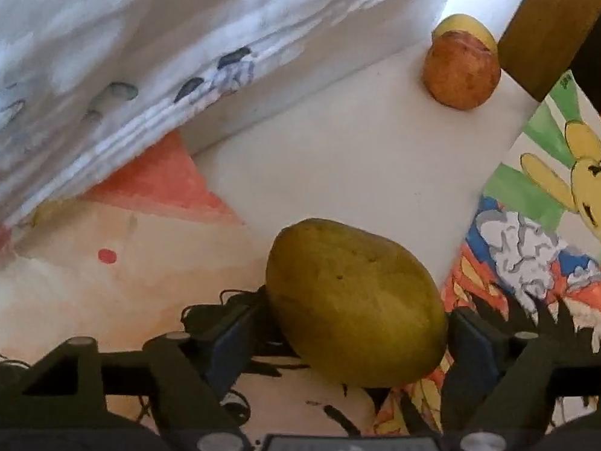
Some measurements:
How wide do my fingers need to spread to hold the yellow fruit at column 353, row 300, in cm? 6
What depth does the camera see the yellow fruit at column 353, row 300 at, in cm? 12
